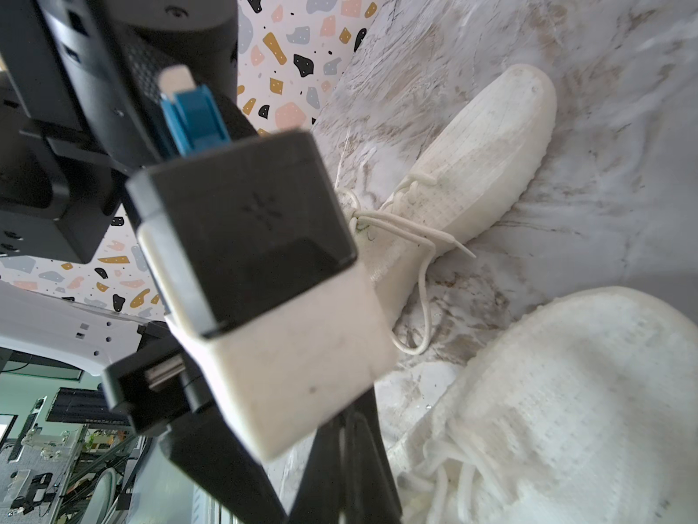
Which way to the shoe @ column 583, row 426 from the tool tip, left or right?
right
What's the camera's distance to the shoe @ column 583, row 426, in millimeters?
114
